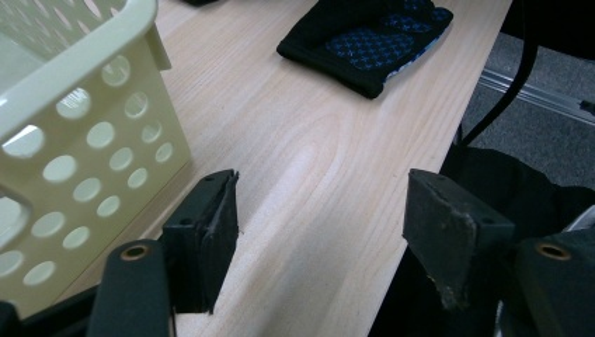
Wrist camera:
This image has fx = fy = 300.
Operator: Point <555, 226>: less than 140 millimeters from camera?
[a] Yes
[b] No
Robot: [b]
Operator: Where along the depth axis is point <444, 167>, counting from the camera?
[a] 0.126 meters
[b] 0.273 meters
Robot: [b]
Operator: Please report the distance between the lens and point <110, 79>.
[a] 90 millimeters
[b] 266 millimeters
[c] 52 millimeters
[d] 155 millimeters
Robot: [a]
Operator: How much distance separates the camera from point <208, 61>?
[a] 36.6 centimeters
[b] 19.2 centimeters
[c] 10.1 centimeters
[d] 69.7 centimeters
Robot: [b]
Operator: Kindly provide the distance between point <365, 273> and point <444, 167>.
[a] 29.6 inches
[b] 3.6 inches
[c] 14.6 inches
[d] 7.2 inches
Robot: [d]
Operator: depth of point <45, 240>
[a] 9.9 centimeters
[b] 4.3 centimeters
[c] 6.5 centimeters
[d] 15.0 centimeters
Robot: [a]
